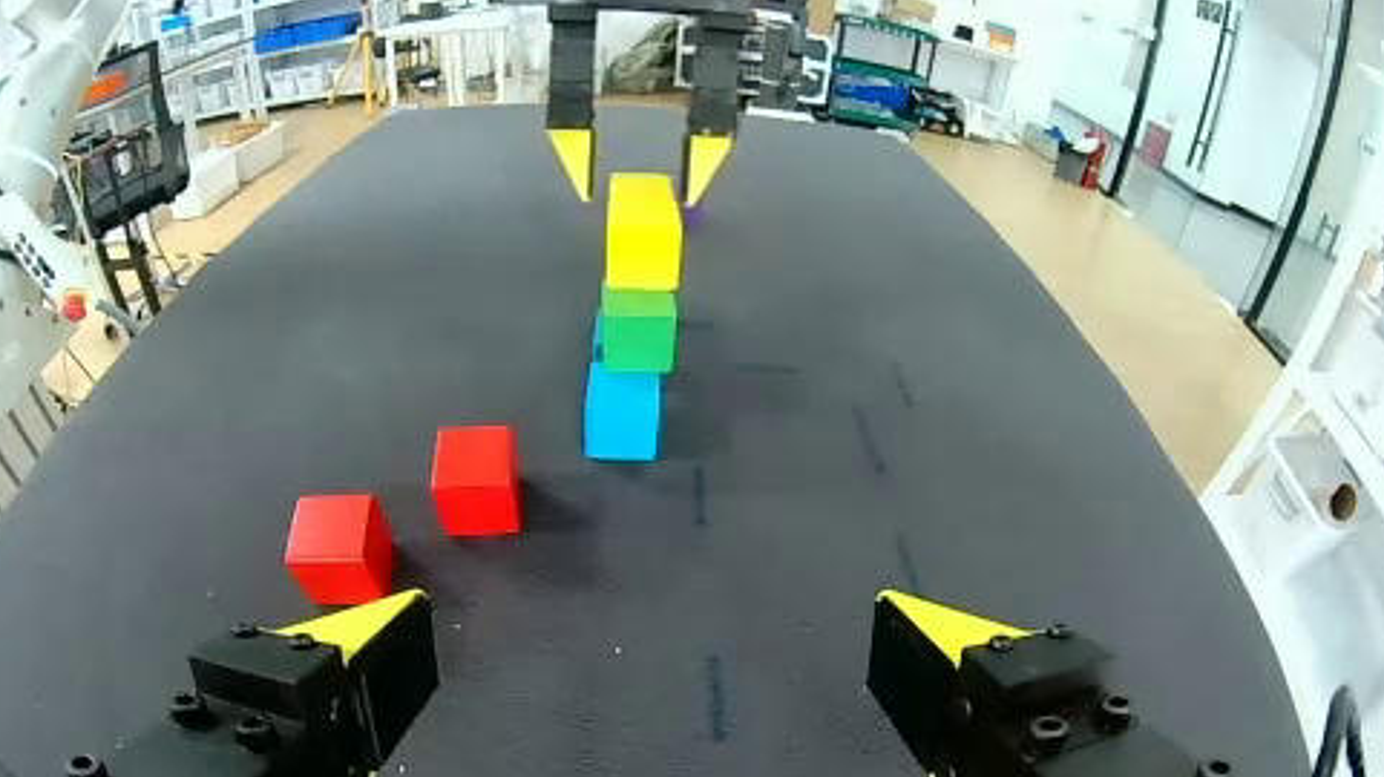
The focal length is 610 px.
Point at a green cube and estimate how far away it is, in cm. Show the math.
Position in the image: (634, 315)
Edge pixels: (638, 292), (638, 369)
Size in the image = 369 - 292 = 77 px
True size: about 3.2 cm
Depth = focal length * true size / size in the image = 610 * 3.2 / 77 = 25.4 cm
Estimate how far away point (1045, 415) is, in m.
0.304
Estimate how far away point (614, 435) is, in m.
0.252
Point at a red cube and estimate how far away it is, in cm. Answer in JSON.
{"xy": [473, 459], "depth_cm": 21.4}
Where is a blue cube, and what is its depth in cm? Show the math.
Position in the image: (620, 395)
Edge pixels: (622, 372), (622, 459)
Size in the image = 459 - 372 = 87 px
True size: about 3.6 cm
Depth = focal length * true size / size in the image = 610 * 3.6 / 87 = 25.2 cm
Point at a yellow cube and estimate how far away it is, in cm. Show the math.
Position in the image: (645, 214)
Edge pixels: (607, 230), (679, 233)
Size in the image = sqrt((679 - 607)^2 + (233 - 230)^2) = 72 px
True size: about 2.9 cm
Depth = focal length * true size / size in the image = 610 * 2.9 / 72 = 24.6 cm
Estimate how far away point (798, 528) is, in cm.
23.7
